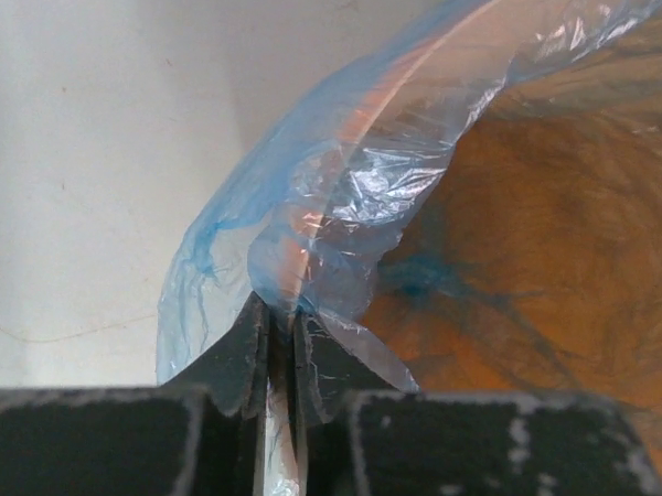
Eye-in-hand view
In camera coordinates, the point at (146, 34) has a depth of 33.2 cm.
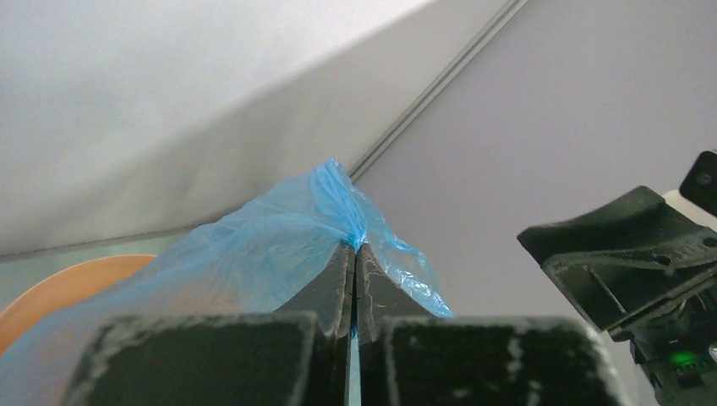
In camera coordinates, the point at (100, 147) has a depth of 47.3 cm.
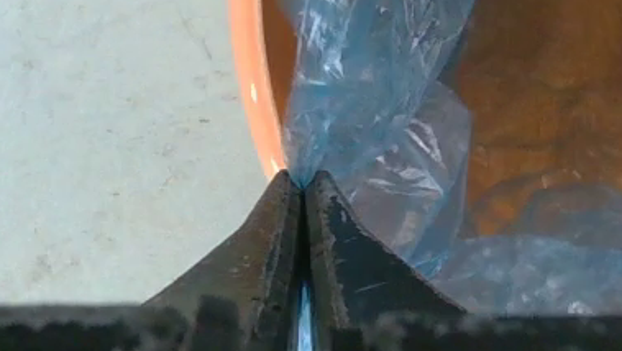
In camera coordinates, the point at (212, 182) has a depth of 39.9 cm.
